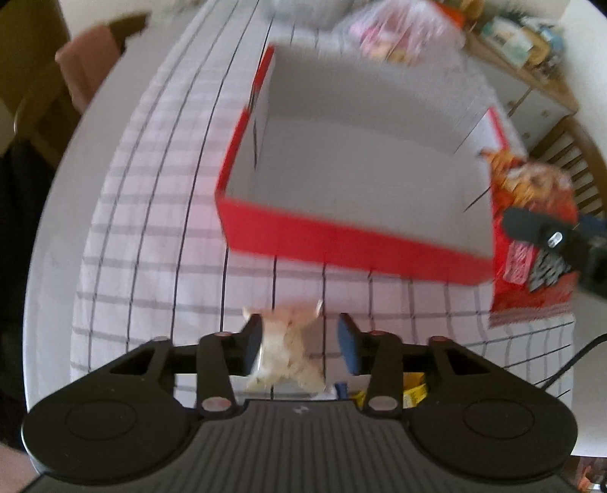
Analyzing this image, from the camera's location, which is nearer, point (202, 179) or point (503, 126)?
point (202, 179)

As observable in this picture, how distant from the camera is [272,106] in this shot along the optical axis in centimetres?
31.5

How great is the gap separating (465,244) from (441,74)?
1.241 ft

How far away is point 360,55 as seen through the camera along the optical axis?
0.794 ft

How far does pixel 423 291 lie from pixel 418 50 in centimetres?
39.8

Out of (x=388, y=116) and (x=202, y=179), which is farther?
(x=388, y=116)

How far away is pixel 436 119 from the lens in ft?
0.981

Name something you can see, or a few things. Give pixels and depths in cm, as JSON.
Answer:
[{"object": "cream snack packet", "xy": [282, 350], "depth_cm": 21.6}]

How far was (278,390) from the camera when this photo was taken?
0.741ft

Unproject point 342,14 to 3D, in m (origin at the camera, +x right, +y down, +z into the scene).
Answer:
(0.081, -0.457, 0.399)

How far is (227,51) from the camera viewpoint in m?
0.373

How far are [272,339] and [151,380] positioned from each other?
15.8 centimetres

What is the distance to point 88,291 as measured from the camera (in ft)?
0.750

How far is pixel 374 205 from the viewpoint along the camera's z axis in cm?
30.0

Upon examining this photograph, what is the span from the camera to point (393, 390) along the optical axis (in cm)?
6.4

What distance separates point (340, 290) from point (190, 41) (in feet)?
1.601

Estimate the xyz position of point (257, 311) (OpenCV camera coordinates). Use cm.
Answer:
(-3.8, 5.2, 24.6)
